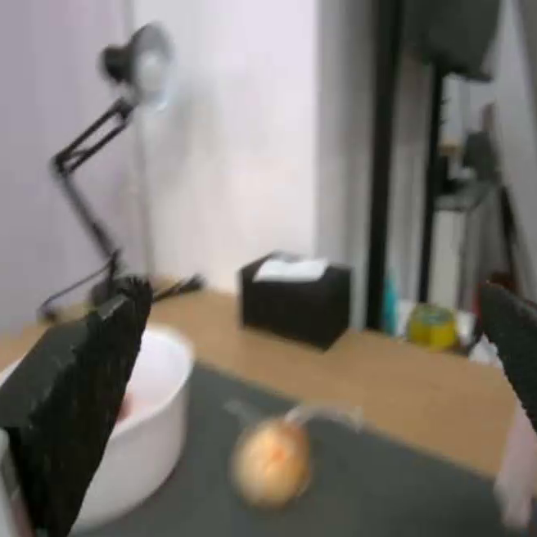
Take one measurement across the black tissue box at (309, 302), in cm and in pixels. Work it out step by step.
Physical size ≈ 22.3 cm
Edges: (241, 288), (350, 311)
Apparent size = sqrt((350 - 241)^2 + (311 - 288)^2) = 111 px
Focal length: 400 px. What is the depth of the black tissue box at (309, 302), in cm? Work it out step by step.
Distance = focal length * physical size / apparent size = 400 * 22.3 / 111 = 80.4 cm
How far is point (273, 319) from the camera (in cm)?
80.0
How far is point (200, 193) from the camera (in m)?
1.009
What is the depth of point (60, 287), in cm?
124.1
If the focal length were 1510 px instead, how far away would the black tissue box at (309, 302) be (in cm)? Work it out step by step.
Distance = focal length * physical size / apparent size = 1510 * 22.3 / 111 = 303.4 cm
